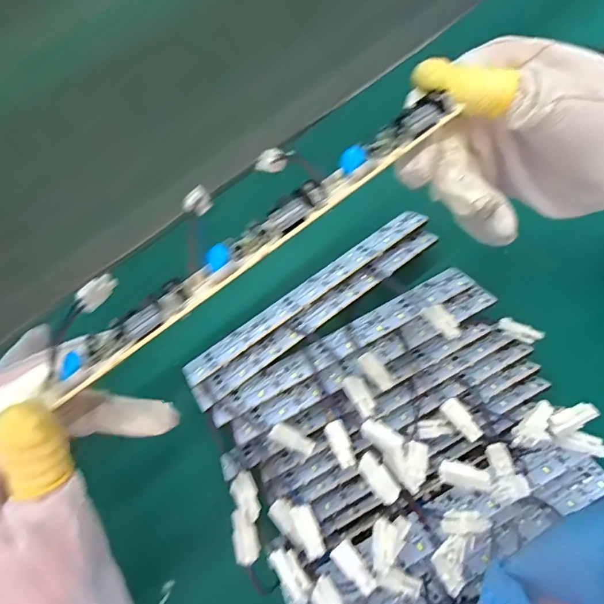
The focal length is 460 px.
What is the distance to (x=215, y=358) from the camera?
0.990 feet

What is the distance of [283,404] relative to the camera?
297mm

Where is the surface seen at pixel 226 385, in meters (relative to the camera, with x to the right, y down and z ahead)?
(-0.048, 0.054, 0.297)

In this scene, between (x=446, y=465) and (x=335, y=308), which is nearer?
(x=446, y=465)

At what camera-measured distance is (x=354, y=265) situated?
0.314 m

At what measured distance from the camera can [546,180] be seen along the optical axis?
0.726 ft

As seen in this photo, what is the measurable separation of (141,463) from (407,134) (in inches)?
11.79

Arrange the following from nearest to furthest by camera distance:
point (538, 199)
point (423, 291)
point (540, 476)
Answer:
point (538, 199) → point (540, 476) → point (423, 291)

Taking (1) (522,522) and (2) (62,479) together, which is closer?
(2) (62,479)

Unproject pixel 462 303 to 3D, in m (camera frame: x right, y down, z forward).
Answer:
(0.110, 0.001, 0.318)

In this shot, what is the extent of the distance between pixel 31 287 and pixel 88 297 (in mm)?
271

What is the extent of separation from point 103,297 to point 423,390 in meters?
0.197

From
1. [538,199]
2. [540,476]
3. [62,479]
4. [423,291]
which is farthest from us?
[423,291]

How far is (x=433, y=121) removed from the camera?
17.9 centimetres

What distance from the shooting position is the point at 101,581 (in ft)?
0.600

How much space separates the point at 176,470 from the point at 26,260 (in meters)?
0.260

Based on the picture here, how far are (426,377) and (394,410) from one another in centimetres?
3.2

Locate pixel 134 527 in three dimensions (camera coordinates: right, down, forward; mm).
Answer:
(-119, 161, 329)

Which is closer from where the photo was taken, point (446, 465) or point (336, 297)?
point (446, 465)

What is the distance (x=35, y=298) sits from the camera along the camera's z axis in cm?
44.2

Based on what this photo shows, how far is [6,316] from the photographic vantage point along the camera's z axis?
0.415 metres

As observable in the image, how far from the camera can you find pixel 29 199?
0.472m

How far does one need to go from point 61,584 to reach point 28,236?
38.8 cm
